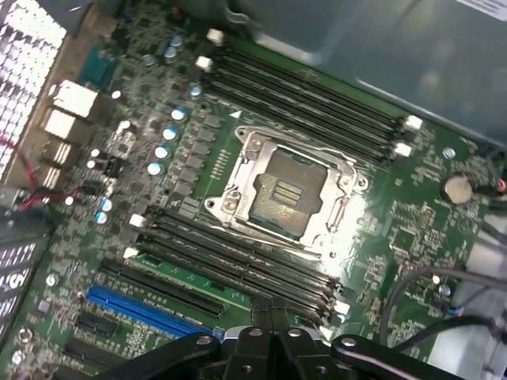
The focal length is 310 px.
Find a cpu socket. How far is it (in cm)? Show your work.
Pixel: (289, 189)
Edge pixels: (231, 173), (344, 212)
Apparent size = √((344 - 231)² + (212 - 173)²) = 120 px
Physical size ≈ 8.4 cm
Distance = focal length · physical size / apparent size = 310 · 8.4 / 120 = 21.7 cm
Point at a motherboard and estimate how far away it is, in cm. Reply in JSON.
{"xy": [242, 177], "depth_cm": 21.9}
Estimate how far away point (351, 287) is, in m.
0.225
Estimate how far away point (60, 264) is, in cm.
22.0
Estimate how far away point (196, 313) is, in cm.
22.1
